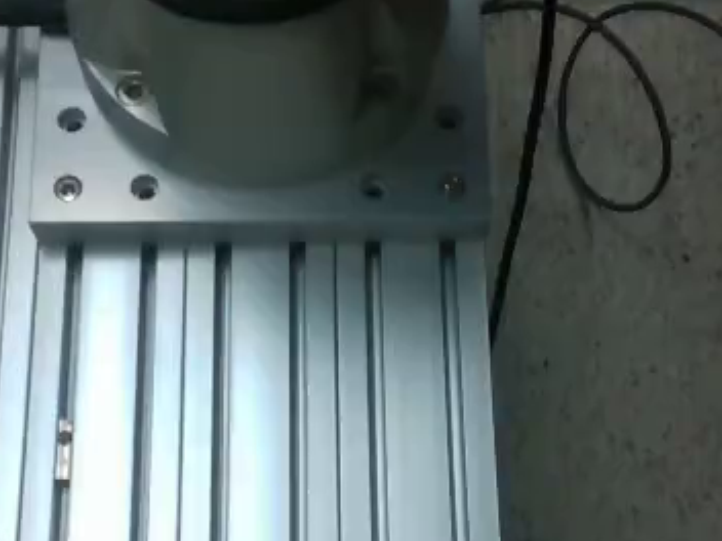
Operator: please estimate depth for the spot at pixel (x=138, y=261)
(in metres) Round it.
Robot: 0.49 metres
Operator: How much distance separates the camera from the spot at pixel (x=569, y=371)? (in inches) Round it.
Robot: 51 inches
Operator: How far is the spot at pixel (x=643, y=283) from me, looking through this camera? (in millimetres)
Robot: 1342 millimetres
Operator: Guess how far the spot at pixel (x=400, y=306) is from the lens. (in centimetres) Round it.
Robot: 49 centimetres
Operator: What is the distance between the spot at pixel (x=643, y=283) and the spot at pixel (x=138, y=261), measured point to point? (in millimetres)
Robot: 932 millimetres
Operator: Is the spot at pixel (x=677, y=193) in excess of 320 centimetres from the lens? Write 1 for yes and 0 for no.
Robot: 0
